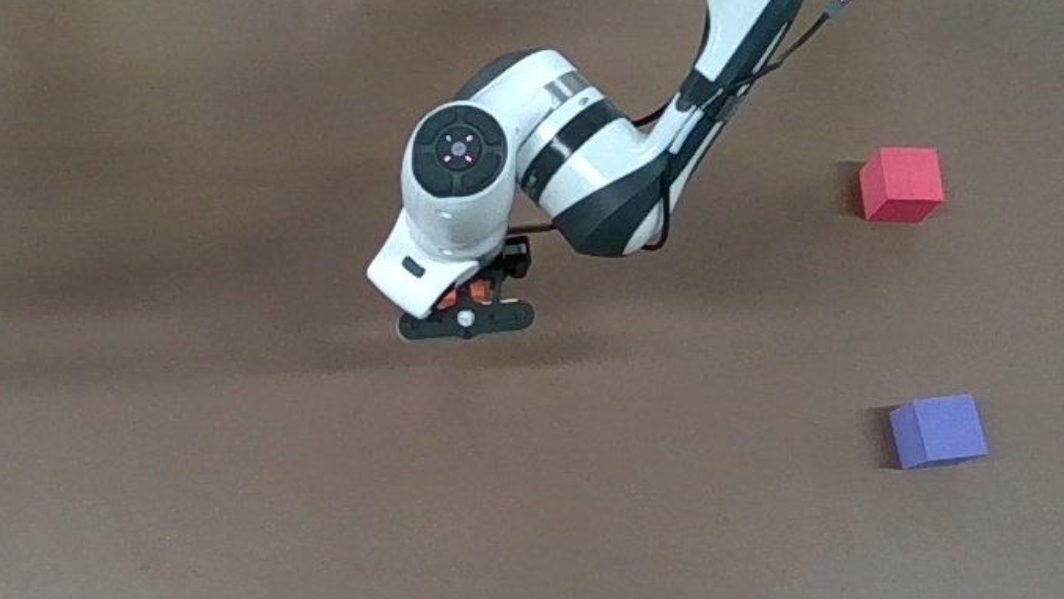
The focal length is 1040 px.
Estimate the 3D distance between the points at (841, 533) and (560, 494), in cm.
28.0
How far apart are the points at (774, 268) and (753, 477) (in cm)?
23.2
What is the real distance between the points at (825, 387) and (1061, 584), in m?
0.284
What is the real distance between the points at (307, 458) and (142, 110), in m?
0.461
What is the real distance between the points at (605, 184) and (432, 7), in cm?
56.6
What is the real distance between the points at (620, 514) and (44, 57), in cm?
84.9
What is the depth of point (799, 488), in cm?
104.9
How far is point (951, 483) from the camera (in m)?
1.046
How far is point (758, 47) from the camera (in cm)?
71.6
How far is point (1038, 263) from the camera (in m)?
1.130
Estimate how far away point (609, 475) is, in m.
1.058
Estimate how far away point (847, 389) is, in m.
1.085
